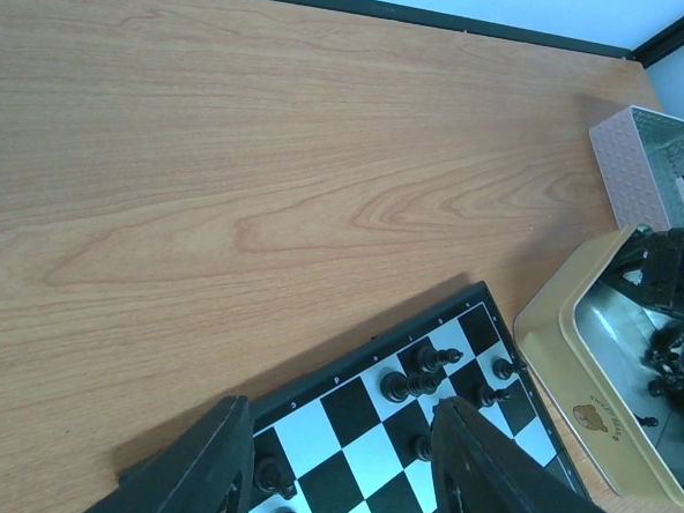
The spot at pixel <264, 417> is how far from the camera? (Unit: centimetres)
About 24.6 centimetres from the camera.
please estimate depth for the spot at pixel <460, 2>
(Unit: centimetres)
50.9 centimetres, roughly.
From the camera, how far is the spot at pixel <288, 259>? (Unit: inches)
I'd say 11.9 inches.
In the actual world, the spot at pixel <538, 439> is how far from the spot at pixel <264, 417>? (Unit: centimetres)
About 21.6 centimetres, straight-line.
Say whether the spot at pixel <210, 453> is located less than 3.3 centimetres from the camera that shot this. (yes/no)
no
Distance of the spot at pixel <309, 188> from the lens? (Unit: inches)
I'd say 13.0 inches.
